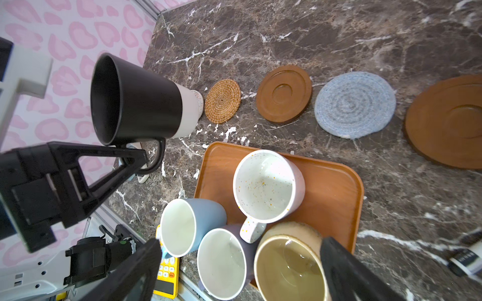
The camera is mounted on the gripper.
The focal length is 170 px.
Measuring distance in pixels from the image's bottom edge, which of the black mug located at (135, 101) or the speckled white mug located at (265, 185) is farther? the black mug
Sweeping the black mug located at (135, 101) farther from the speckled white mug located at (265, 185): fingers go on which side of the black mug located at (135, 101), right or left, in the camera view? right
If the gripper were directly over the speckled white mug located at (265, 185) but should be over the black mug located at (135, 101), which way should it shift to correct the error, left or right? left
If this photo were cut into a left photo and a right photo, which one, right or left, would the orange-brown tray located at (331, 187) mostly fit into? right
If the lens is focused on the black mug located at (135, 101), should I tell the photographer to turn the focus nearer or farther to sharpen the speckled white mug located at (265, 185)? farther
